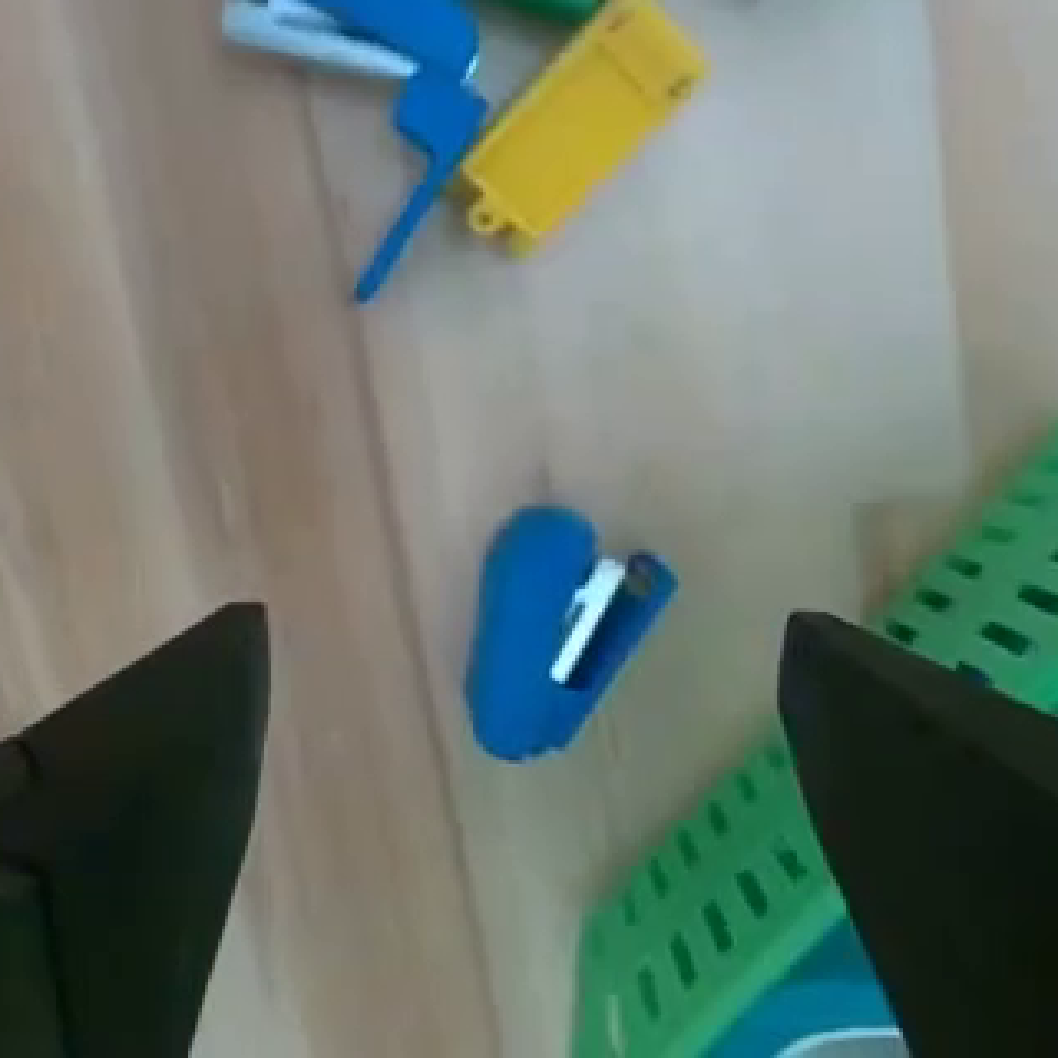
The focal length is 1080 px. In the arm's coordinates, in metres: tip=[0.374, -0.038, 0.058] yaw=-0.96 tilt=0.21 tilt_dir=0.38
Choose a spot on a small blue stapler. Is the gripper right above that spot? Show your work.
Small blue stapler: at (547, 636)
Where the gripper would land: (470, 515)
Offset right in the image ≈ 0.011 m
Offset up in the image ≈ -0.016 m
Image right, in the arm's axes = (cos(yaw), sin(yaw)) = (cos(-0.96), sin(-0.96)) = (0.574, -0.819)
Image up, in the arm's axes = (-sin(yaw), cos(yaw)) = (0.819, 0.574)
Move = offset right × image right + offset up × image up = 0.011 × (0.574, -0.819) + (-0.016) × (0.819, 0.574) = (-0.007, -0.018) m
Target = tip + move = (0.374, -0.038) + (-0.007, -0.018) = (0.367, -0.056) m
Distance to move = √((-0.007)² + (-0.018)²) = 0.019 m
Lined up (within 0.02 m)? 0.019 < 0.02, so yes
